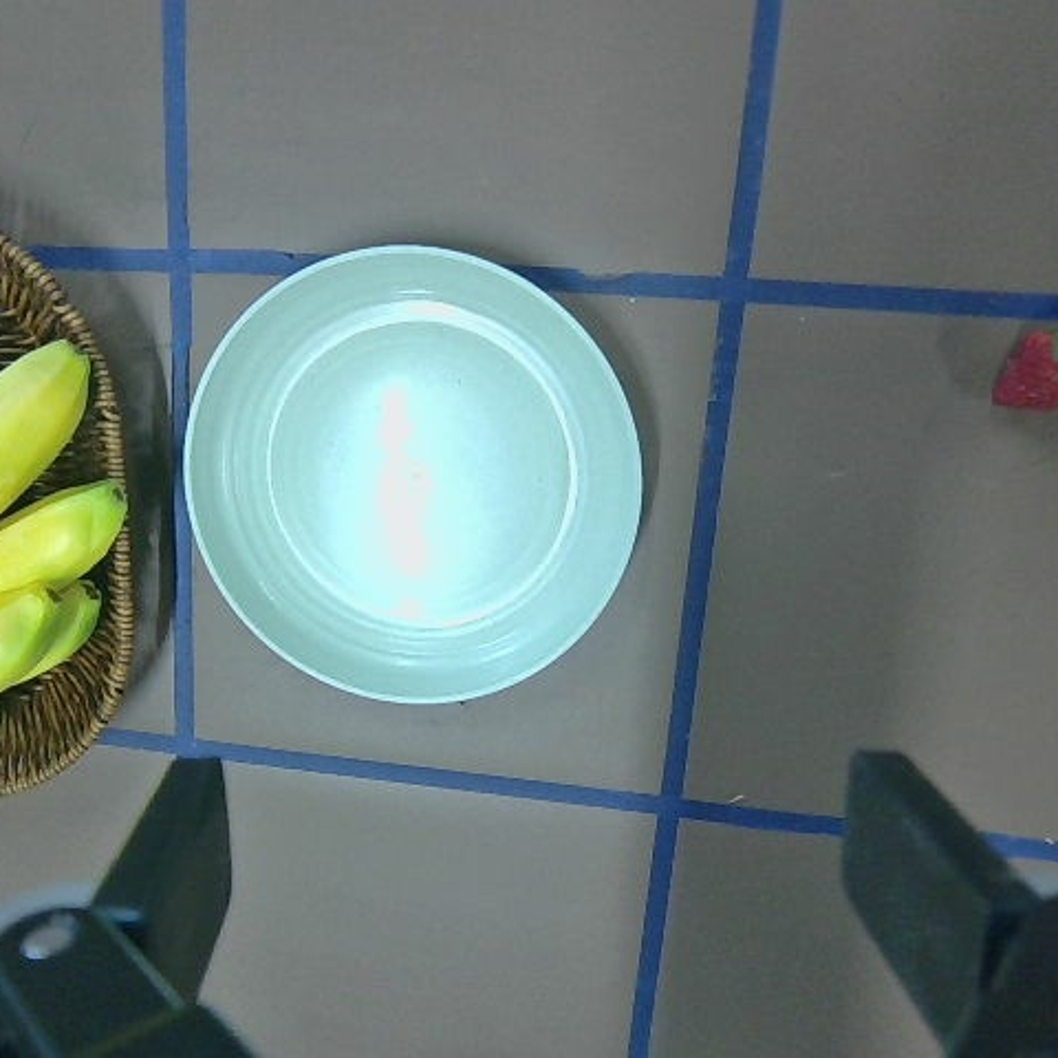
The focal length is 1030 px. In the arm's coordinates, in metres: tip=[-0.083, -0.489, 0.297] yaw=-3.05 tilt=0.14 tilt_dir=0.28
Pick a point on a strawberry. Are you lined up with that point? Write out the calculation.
Strawberry: pixel (1052, 369)
Where the gripper would land: (592, 463)
Gap right in the image ≈ 0.169 m
Gap up in the image ≈ 0.039 m
Image right, in the arm's axes = (cos(yaw), sin(yaw)) = (cos(-3.05), sin(-3.05)) = (-0.996, -0.091)
Image up, in the arm's axes = (-sin(yaw), cos(yaw)) = (0.091, -0.996)
Move = gap right × image right + gap up × image up = 0.169 × (-0.996, -0.091) + 0.039 × (0.091, -0.996) = (-0.165, -0.054) m
New position = tip + move = (-0.083, -0.489) + (-0.165, -0.054) = (-0.248, -0.543) m
Length of the move = √((-0.165)² + (-0.054)²) = 0.174 m
Lined up (within 0.02 m)? 0.174 ≥ 0.02, so no
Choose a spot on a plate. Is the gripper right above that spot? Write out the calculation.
Plate: pixel (415, 479)
Where the gripper would land: (592, 463)
Gap right in the image ≈ -0.077 m
Gap up in the image ≈ -0.009 m
Image right, in the arm's axes = (cos(yaw), sin(yaw)) = (cos(-3.05), sin(-3.05)) = (-0.996, -0.091)
Image up, in the arm's axes = (-sin(yaw), cos(yaw)) = (0.091, -0.996)
Move = gap right × image right + gap up × image up = -0.077 × (-0.996, -0.091) + (-0.009) × (0.091, -0.996) = (0.076, 0.016) m
New position = tip + move = (-0.083, -0.489) + (0.076, 0.016) = (-0.007, -0.473) m
Length of the move = √(0.076² + 0.016²) = 0.078 m
Lined up (within 0.02 m)? 0.078 ≥ 0.02, so no
